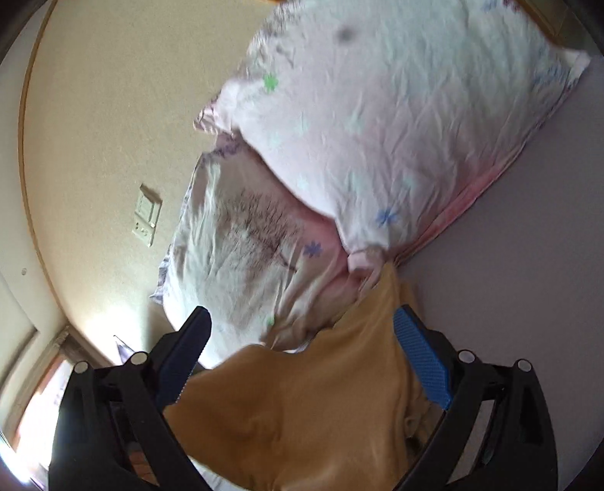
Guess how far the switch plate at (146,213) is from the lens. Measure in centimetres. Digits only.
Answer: 49.9
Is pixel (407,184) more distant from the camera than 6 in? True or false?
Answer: True
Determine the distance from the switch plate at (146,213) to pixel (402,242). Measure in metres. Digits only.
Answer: 0.568
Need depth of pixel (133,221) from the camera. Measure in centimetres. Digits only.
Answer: 52.0
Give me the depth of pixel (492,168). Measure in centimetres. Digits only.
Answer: 18.0
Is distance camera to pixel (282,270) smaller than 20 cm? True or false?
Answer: False
